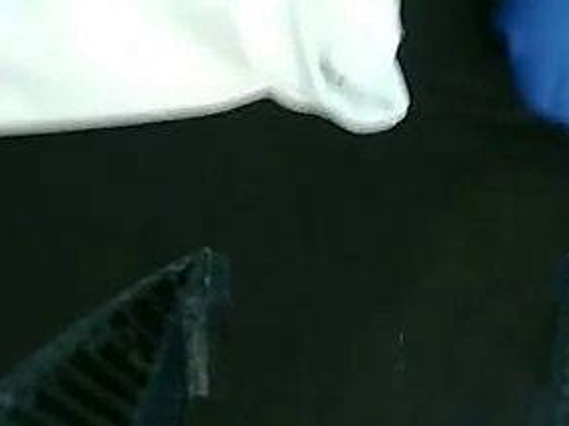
1. Camera-to-spot at <558, 237> range (inches)? Round it. Just the number.
11
2. I'd like to know the distance between the spot at <253, 241> and the spot at <558, 237>. [inches] Round it. Just the number.
4
3. What is the distance between the camera and the spot at <271, 123> (inches)? Round it. Just the number.
10
4. If I'm looking through this camera, how far away is the spot at <230, 257> (inches)? Round it. Just the number.
11
